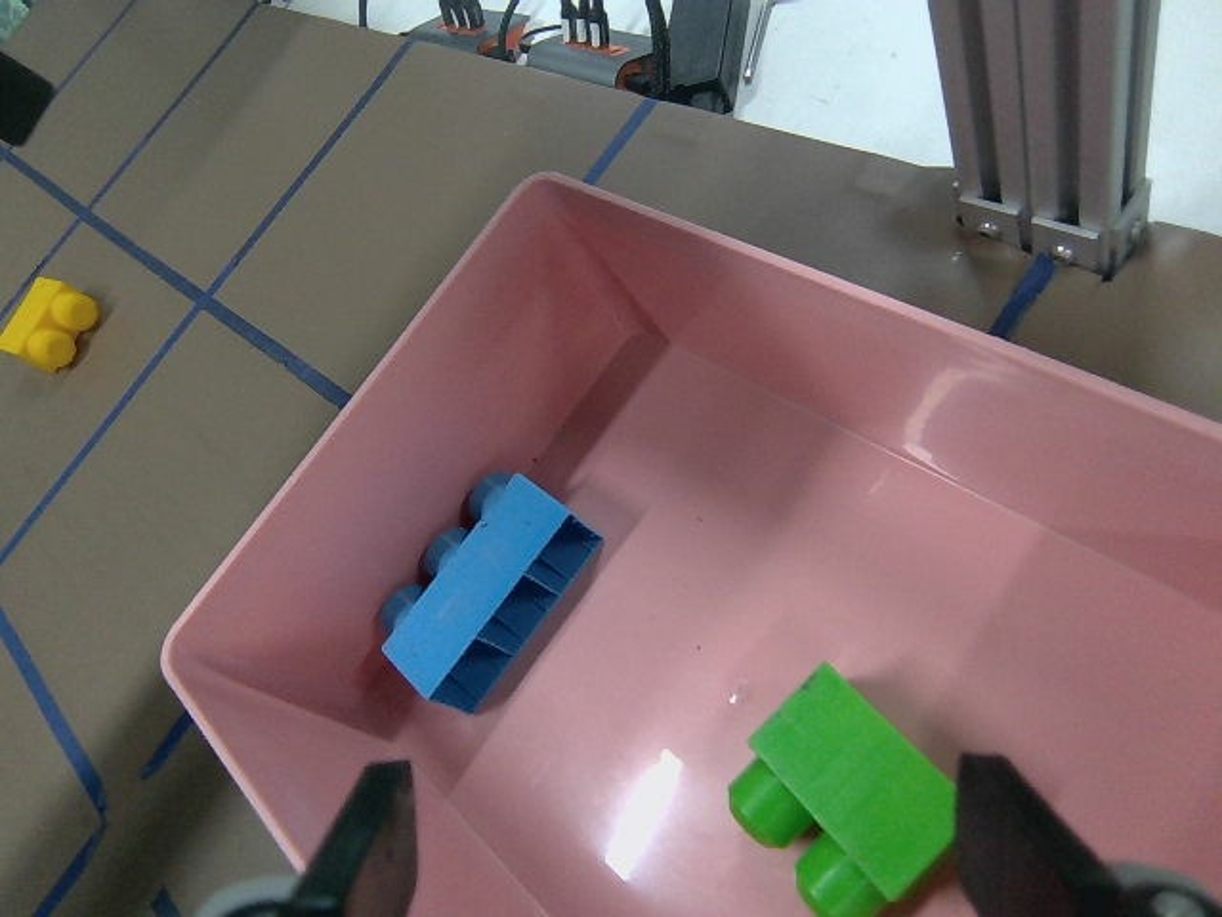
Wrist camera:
1. If you swept your gaze across the photo from one side edge to the other, which edge, left or right, should you start from to reach the green block near <833, 765> as early as possible?
Options: left | right
right
2. Splitting the picture with one vertical line so the blue block near <503, 574> and the green block near <833, 765> land on different sides, which side gets the green block near <833, 765>: left or right?
Options: right | left
right
